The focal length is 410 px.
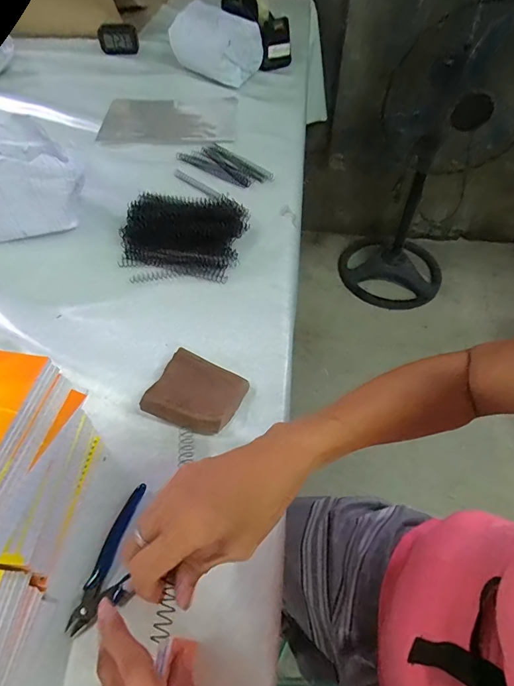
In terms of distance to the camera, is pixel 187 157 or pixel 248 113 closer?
pixel 187 157

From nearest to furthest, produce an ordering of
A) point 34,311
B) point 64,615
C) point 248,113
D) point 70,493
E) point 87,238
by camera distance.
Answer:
point 64,615 → point 70,493 → point 34,311 → point 87,238 → point 248,113

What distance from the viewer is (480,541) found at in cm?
39.2

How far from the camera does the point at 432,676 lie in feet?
1.062

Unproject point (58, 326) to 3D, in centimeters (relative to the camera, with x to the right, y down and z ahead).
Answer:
(-24.7, -2.0, 50.9)

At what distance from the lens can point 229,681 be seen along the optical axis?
300 millimetres

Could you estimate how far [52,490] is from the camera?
33.5 cm

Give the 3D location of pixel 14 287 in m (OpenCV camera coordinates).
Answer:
(-0.327, -0.075, 0.550)

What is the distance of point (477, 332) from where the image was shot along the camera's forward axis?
5.365ft

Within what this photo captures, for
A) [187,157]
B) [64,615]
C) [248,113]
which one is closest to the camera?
[64,615]

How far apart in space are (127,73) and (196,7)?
22.7 centimetres

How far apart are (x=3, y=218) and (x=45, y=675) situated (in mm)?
537

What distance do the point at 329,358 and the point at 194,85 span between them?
3.078 feet

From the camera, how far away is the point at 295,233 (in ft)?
2.050

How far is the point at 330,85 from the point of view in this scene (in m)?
1.535

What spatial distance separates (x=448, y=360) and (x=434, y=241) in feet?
5.761

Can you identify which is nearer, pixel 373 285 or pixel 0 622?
pixel 0 622

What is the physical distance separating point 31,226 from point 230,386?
0.391 meters

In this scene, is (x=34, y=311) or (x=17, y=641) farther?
(x=34, y=311)

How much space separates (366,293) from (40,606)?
1595 mm

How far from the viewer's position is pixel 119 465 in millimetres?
402

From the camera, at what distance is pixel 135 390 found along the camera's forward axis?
454 millimetres

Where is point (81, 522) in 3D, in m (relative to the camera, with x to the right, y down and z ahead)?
(-0.160, 0.164, 0.369)
